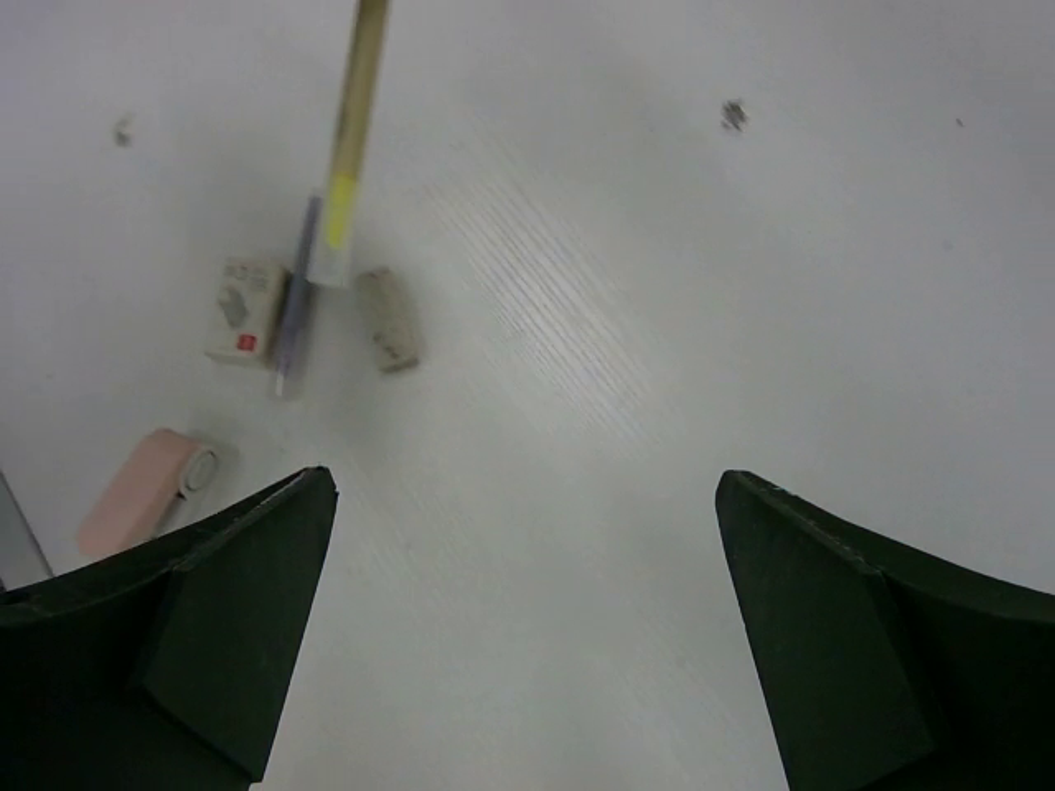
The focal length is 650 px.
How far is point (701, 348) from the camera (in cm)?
33.9
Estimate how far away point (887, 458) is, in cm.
32.4
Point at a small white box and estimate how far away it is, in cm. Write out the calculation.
Pixel: (243, 325)
Opposite edges: (235, 363), (256, 261)
Size in the image = √((256 − 235)² + (363 − 261)²) = 104 px
True size ≈ 5.5 cm
Distance = focal length × true size / size in the image = 650 × 5.5 / 104 = 34.4 cm
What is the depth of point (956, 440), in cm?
32.7
